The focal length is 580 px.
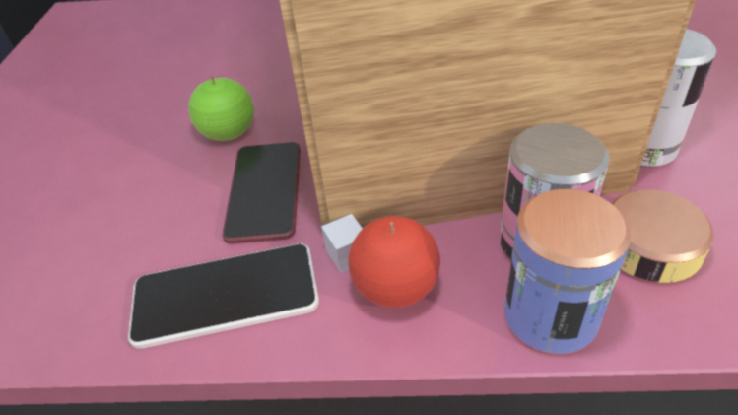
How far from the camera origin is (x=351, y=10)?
0.39 m

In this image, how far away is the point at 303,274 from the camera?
0.51 m

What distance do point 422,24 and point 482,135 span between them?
11.8cm

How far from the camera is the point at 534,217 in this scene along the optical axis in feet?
1.30

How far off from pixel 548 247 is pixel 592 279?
0.117 ft

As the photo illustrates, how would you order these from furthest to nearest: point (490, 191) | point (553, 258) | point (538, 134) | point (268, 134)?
point (268, 134), point (490, 191), point (538, 134), point (553, 258)

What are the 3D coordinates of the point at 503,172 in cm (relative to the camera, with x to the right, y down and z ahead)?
(12.1, -3.2, 51.9)

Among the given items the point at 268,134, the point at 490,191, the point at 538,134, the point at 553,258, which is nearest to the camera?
the point at 553,258

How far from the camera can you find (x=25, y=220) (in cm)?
59.9

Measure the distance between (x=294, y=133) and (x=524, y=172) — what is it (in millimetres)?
317

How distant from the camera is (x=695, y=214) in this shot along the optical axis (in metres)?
0.49

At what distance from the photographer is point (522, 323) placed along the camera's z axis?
0.43 m

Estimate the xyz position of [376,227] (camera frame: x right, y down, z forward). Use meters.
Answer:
(0.006, 0.016, 0.459)

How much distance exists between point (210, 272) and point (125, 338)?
0.09 meters

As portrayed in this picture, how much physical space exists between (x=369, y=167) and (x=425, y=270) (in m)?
0.10

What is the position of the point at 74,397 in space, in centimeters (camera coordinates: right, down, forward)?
(-23.8, 15.3, 46.8)

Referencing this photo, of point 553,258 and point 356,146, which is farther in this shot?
point 356,146

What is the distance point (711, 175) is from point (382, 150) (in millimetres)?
340

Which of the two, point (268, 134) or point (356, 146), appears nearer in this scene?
point (356, 146)

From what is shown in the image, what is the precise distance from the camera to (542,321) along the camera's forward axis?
0.41 meters

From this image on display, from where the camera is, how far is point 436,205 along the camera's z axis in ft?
1.75

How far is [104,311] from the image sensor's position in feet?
1.66
